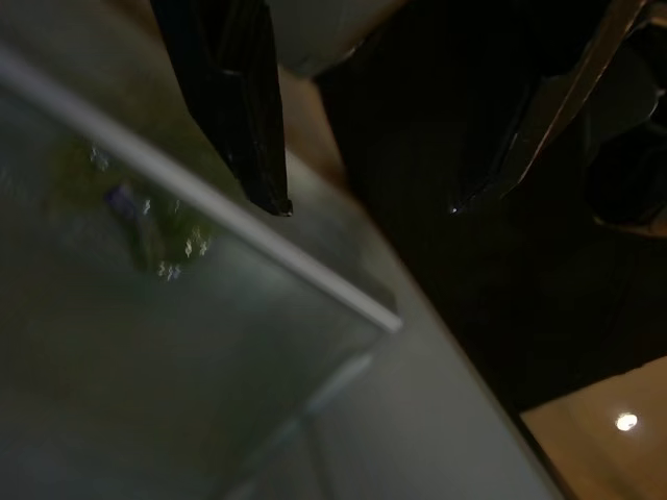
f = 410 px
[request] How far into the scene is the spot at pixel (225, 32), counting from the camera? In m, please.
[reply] Around 0.07 metres.
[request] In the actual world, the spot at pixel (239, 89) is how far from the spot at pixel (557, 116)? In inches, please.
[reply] Roughly 2 inches.
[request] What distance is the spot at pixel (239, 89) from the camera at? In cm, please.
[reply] It's about 7 centimetres away.
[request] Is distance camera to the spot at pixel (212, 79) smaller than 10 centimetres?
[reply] yes
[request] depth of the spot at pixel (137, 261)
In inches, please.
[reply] I'd say 14 inches.
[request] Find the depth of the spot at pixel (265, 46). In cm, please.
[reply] I'd estimate 7 centimetres.
